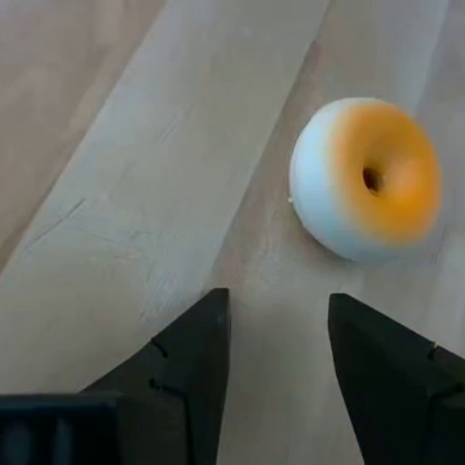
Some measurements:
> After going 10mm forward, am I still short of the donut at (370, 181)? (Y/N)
Y
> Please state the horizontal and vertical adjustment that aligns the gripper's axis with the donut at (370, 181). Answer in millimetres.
right 26mm, up 29mm
